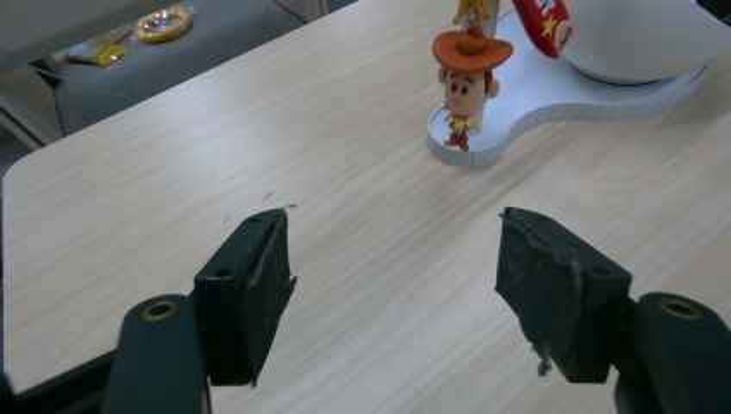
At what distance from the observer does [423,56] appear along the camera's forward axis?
35.9 cm

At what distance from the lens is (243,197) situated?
0.284 metres

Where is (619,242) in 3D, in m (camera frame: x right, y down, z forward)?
(0.147, 0.020, 0.215)

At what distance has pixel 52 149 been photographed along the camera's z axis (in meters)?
0.357

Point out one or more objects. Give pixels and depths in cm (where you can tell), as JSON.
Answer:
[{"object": "worktop", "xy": [174, 173], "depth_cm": 30.9}, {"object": "red tag", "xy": [542, 23]}, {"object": "cowboy figurine", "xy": [466, 81], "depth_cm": 21.5}]

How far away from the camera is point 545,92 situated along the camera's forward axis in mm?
282

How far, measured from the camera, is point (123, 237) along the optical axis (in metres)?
0.276

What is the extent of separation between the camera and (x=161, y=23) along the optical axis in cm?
164.9

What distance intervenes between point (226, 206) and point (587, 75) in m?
0.291

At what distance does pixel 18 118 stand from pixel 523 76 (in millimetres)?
1255

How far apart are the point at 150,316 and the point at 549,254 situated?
0.080 metres

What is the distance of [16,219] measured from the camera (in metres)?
0.305

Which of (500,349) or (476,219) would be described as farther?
(476,219)

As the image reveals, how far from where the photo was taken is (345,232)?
253 millimetres

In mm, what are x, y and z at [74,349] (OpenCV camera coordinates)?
(-178, 87, 227)

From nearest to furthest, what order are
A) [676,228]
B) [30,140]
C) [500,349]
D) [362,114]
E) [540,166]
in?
[500,349] < [676,228] < [540,166] < [362,114] < [30,140]

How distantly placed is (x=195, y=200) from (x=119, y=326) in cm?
10.0

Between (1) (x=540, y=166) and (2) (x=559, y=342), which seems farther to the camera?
(1) (x=540, y=166)
